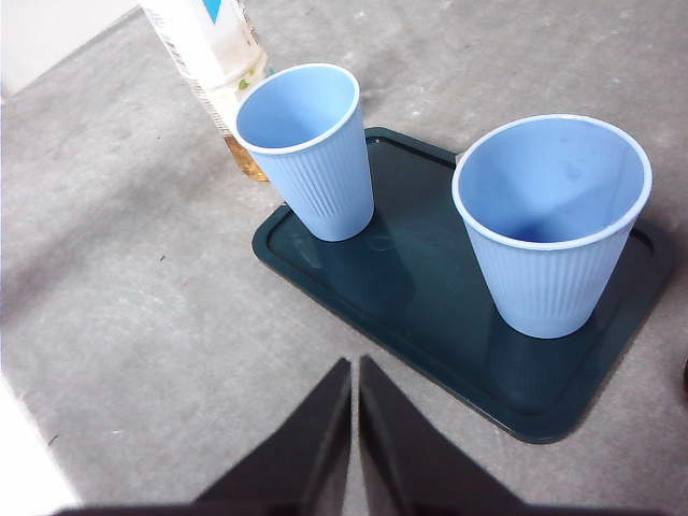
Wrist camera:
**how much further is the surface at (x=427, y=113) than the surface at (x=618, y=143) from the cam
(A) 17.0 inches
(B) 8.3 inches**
(B)

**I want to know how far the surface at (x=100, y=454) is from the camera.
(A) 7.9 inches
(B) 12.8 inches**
(B)

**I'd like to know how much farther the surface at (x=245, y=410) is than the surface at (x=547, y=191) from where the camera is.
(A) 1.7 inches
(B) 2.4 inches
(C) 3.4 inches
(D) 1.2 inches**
(A)

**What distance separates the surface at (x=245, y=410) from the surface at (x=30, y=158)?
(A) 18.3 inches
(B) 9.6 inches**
(A)

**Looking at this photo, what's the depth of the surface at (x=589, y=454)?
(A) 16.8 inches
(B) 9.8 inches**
(B)

